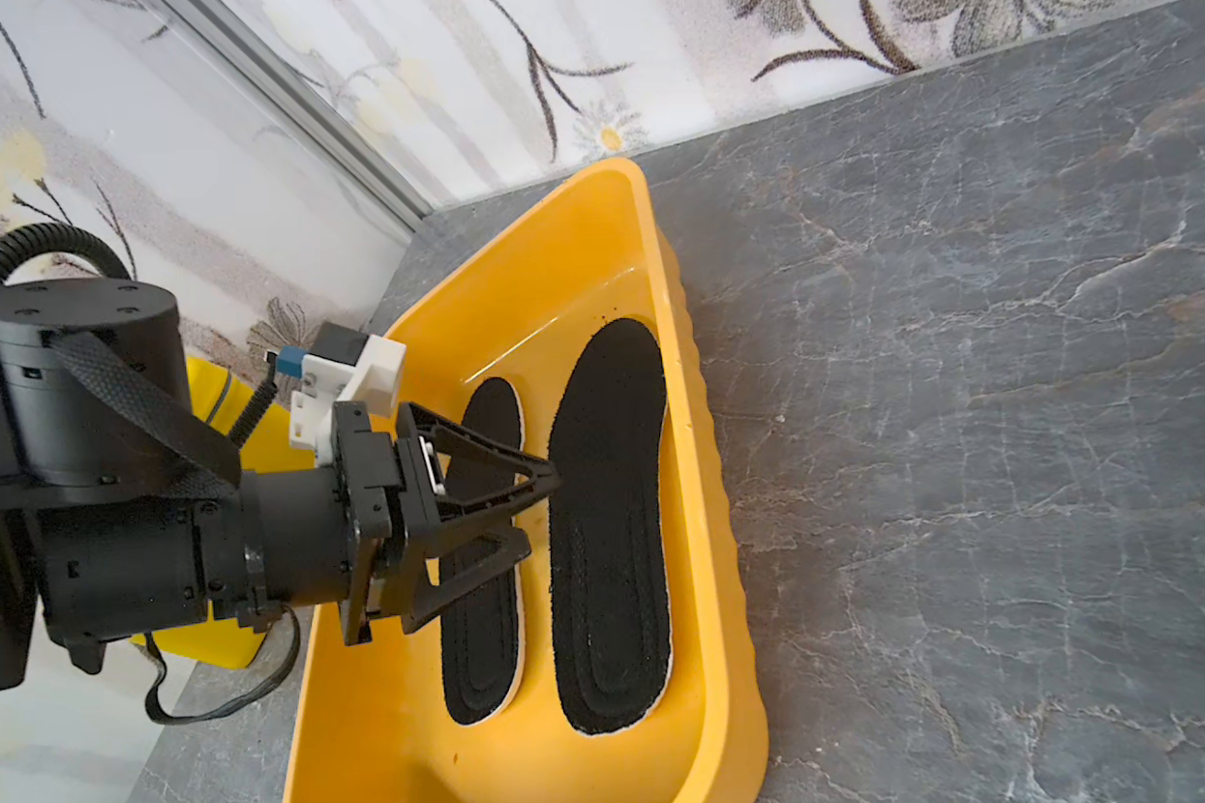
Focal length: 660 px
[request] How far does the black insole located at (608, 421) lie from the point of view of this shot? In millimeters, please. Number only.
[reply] 371
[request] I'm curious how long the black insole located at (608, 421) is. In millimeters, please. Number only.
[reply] 224
